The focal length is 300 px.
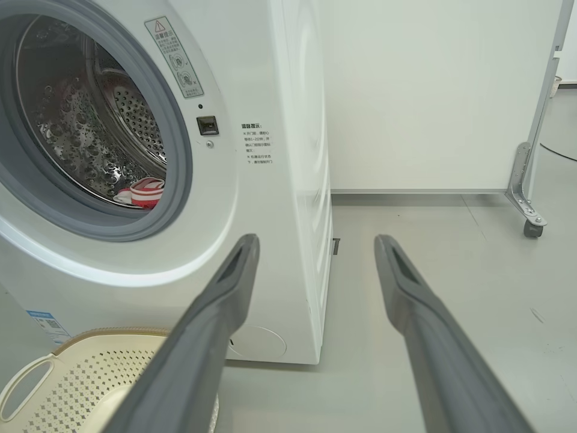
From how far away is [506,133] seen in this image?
2.703 ft

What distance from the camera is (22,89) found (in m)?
0.473

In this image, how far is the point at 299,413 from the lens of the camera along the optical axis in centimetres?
48.1

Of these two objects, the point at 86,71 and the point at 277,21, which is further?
the point at 86,71

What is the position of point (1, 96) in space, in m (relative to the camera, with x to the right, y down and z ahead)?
(-0.405, -0.169, 0.432)

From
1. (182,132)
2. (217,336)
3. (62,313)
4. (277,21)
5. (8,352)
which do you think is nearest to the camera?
(217,336)

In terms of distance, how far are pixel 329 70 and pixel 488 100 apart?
44.2cm

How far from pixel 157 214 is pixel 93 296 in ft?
0.759

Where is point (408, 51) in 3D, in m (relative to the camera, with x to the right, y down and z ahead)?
(0.308, -0.425, 0.769)

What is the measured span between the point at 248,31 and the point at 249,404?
1.812 ft

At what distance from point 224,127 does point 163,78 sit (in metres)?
0.078

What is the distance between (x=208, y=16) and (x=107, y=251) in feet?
1.233

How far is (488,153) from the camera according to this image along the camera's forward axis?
861mm

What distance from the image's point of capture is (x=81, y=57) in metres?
0.674

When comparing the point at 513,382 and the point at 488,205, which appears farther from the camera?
the point at 488,205

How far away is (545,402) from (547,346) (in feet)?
0.422

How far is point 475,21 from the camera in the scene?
70.5 centimetres

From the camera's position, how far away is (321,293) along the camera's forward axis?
1.915ft

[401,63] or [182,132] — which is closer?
[182,132]

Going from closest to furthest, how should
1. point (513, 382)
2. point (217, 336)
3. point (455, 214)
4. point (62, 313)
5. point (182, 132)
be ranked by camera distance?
point (217, 336) → point (182, 132) → point (513, 382) → point (62, 313) → point (455, 214)

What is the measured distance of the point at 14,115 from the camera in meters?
0.458

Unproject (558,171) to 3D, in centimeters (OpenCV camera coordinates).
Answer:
(111.3, -19.1, 115.1)

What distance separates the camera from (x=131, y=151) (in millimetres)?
776
